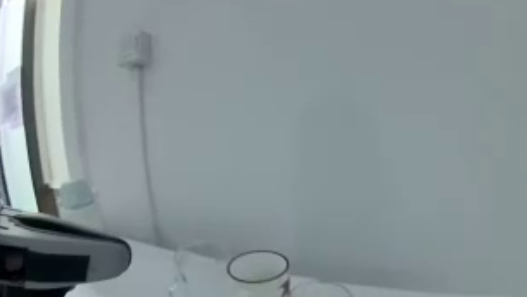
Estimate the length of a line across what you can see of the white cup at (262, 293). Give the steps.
Physical size ~ 6.2 cm
Edges: (237, 295), (289, 291)
Size in pixels = sqrt((289 - 237)**2 + (295 - 291)**2) = 52 px
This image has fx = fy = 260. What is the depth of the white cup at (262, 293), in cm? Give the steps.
Distance = focal length * physical size / size in pixels = 260 * 6.2 / 52 = 31.0 cm
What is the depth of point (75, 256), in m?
0.14
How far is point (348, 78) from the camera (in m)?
0.48
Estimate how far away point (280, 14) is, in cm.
49.2
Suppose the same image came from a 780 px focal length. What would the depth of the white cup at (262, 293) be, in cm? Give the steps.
Distance = focal length * physical size / size in pixels = 780 * 6.2 / 52 = 93.0 cm
